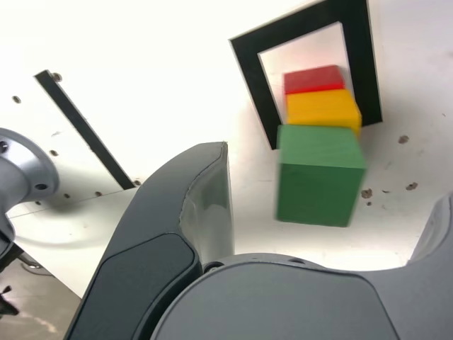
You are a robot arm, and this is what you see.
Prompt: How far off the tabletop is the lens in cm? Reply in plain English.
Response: It's 22.9 centimetres up.

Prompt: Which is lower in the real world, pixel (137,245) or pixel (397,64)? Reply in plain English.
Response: It's pixel (397,64).

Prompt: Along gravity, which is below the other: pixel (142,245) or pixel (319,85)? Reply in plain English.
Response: Pixel (319,85) is lower.

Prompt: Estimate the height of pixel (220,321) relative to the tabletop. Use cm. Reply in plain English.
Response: It's 20.6 centimetres up.

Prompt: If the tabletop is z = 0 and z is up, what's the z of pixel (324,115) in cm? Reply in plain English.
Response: It's 7.6 centimetres up.

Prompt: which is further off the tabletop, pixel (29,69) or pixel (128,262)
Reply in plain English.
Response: It's pixel (128,262).

